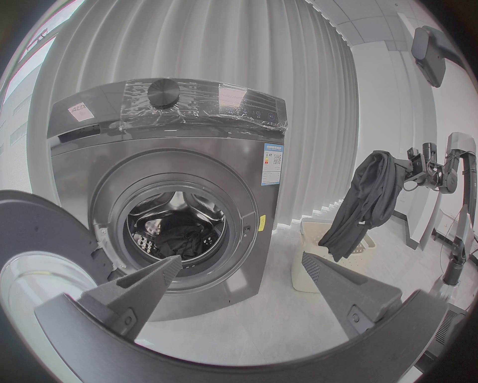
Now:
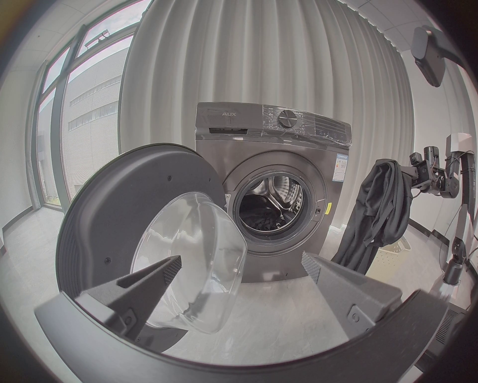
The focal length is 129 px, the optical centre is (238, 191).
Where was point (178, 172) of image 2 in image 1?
out of view
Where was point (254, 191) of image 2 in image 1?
[171, 204]
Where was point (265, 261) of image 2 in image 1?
[194, 297]
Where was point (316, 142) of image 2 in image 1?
[223, 128]
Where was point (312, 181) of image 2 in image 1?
[229, 190]
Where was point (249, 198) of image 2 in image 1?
[167, 214]
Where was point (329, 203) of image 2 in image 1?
[262, 217]
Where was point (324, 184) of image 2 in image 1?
[249, 192]
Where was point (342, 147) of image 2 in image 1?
[272, 133]
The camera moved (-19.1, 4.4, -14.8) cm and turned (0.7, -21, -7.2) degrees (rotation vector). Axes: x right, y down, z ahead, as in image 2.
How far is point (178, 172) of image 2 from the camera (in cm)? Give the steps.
Match in image 1: out of view, so can't triangulate
Estimated depth ~ 18.9 cm
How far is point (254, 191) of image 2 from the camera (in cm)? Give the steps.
Match in image 1: (171, 204)
Lens distortion: too large to triangulate
Estimated depth ~ 75.0 cm
